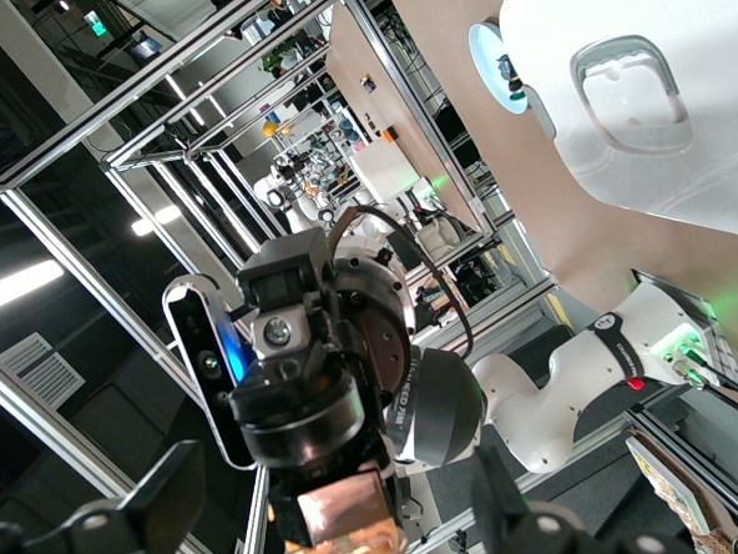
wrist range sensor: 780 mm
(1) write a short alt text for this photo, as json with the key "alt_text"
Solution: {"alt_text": "a tilted view of a robotics lab with a robot arm up close, metal framing and a long tabletop"}
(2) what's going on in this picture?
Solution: it's a tilted wrist-camera view of a lab, with a white and black robot arm in front, metal frames around it and more equipment on tables in the background.
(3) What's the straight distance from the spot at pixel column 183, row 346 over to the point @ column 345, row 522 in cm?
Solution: Somewhere around 13.5 cm.
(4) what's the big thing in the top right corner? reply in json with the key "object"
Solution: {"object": "a smooth white plastic thing with a rounded grey-edged recess in it"}
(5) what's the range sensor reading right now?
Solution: 780 mm
